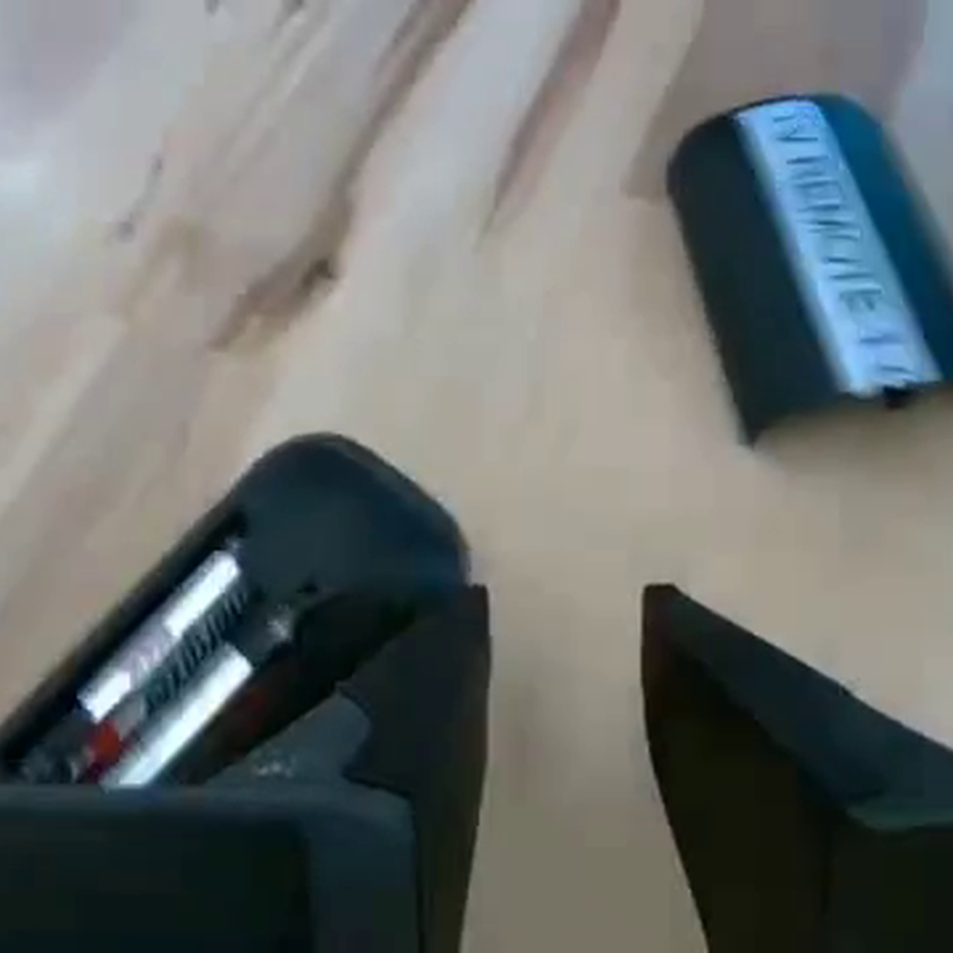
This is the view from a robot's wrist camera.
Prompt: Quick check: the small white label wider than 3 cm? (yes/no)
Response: No

